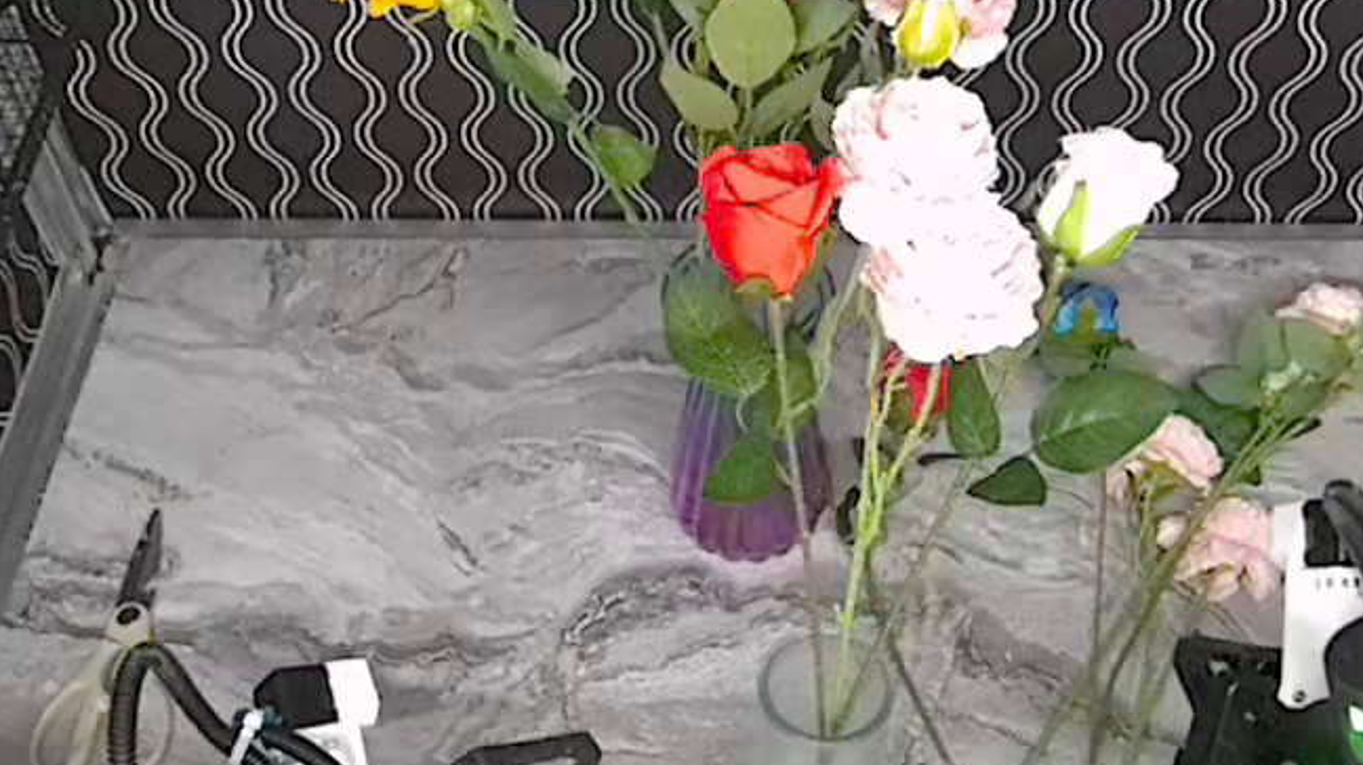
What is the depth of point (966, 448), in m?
0.709
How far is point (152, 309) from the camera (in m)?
1.172
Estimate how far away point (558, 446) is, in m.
1.098
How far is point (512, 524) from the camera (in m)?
1.057
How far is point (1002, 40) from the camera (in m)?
0.783
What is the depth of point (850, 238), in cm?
64.4
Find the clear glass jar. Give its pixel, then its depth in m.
(821, 753), 0.815 m
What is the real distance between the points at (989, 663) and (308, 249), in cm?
60.6
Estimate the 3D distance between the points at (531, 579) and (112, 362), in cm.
36.9
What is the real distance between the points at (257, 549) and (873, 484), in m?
0.501
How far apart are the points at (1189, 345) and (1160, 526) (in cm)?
17.7
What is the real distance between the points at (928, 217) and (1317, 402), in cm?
51.4
